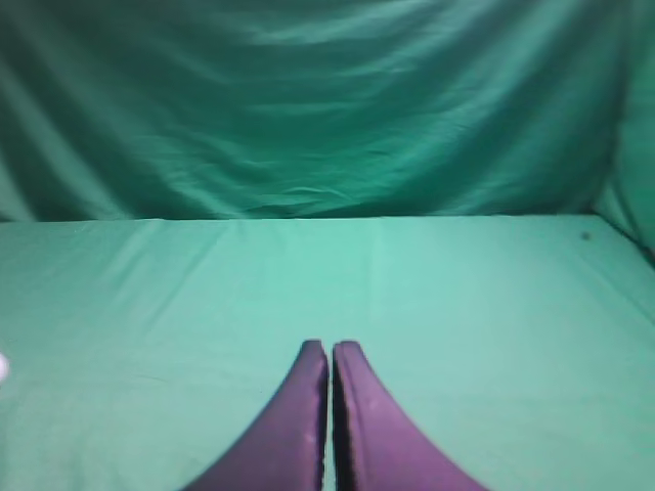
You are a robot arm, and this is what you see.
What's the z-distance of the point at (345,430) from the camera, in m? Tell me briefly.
The point at (345,430) sits 0.084 m from the camera.
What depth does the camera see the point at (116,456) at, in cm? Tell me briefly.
The z-distance from the camera to the point at (116,456) is 39.6 cm.
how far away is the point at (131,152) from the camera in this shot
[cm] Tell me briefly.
In camera coordinates, the point at (131,152) has a depth of 79.9 cm.
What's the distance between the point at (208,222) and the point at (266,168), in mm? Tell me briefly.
Going straight from the point at (208,222) to the point at (266,168) covers 124 mm.
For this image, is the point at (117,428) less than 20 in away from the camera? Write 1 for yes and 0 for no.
1
